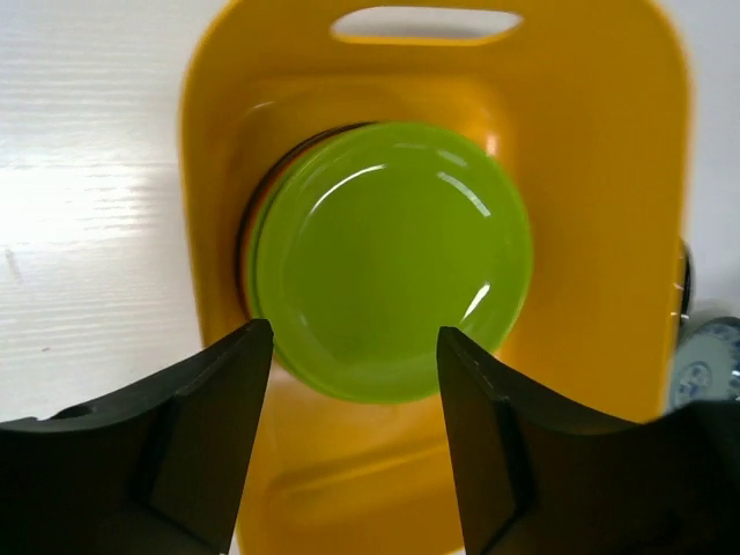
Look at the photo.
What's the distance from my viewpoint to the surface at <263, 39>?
15.8 centimetres.
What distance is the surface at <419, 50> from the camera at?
21.0 centimetres.
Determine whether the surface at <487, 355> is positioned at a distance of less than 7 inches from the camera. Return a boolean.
True
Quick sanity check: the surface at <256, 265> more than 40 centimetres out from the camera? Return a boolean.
False
